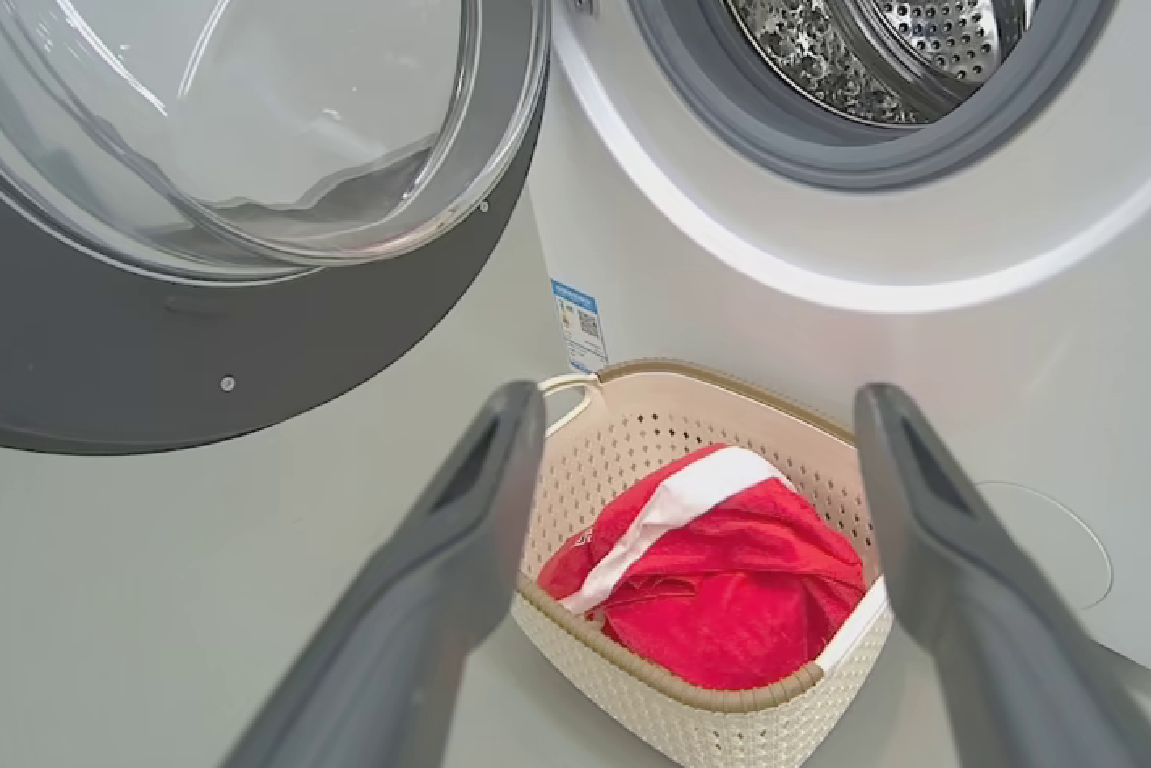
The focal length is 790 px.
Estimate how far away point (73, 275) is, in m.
0.325
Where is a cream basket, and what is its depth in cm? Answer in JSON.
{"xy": [663, 409], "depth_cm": 61.6}
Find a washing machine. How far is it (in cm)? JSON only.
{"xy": [10, 21], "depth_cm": 28.8}
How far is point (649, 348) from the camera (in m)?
0.670
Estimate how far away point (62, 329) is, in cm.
32.4
